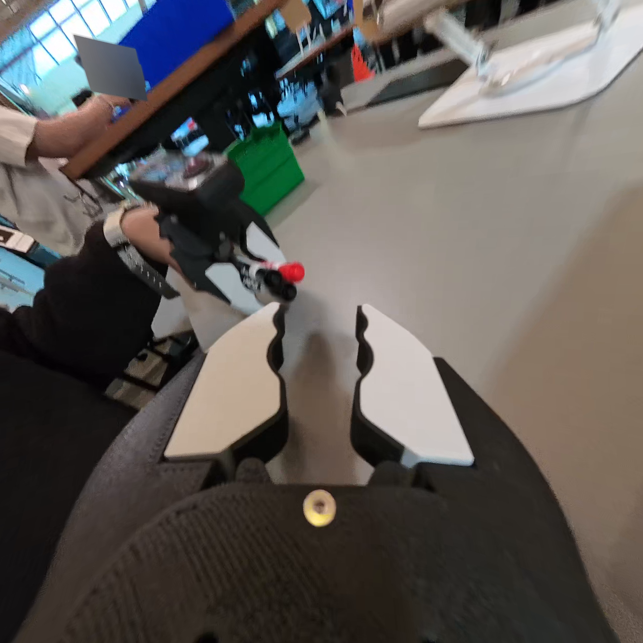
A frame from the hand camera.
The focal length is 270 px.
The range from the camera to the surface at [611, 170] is 21 cm.
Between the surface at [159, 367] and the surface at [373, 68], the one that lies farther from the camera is the surface at [373, 68].
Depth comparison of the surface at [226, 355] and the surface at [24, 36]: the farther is the surface at [24, 36].
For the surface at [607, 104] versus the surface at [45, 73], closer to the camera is the surface at [607, 104].
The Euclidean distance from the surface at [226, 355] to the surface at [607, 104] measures 40 cm.
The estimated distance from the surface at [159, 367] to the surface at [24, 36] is 569 cm.
